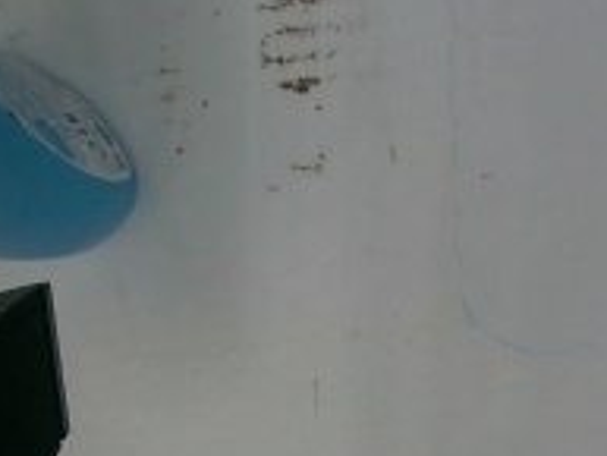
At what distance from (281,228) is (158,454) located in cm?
11.3

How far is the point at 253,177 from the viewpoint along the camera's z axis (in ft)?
0.943

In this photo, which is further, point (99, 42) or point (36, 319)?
point (99, 42)

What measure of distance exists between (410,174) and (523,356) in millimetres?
92

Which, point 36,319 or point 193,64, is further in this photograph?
point 193,64

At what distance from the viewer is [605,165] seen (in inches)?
11.23

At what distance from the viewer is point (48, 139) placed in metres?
0.201

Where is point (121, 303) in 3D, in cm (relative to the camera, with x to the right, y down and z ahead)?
(-7.8, 3.2, 29.1)

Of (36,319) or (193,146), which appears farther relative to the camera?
(193,146)

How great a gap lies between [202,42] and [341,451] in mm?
183

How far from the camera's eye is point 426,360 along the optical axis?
0.290 metres

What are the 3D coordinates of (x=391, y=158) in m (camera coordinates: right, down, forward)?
(0.036, -0.028, 0.286)

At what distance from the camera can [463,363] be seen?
0.290 metres

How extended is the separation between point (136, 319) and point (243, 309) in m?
0.046

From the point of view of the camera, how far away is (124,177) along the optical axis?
26.5cm

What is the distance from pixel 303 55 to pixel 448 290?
115 millimetres

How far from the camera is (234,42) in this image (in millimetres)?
285

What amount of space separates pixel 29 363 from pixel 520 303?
0.237m

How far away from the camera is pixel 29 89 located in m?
0.228

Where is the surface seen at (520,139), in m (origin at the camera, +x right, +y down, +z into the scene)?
(0.090, -0.036, 0.285)

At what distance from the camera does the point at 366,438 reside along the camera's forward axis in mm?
292
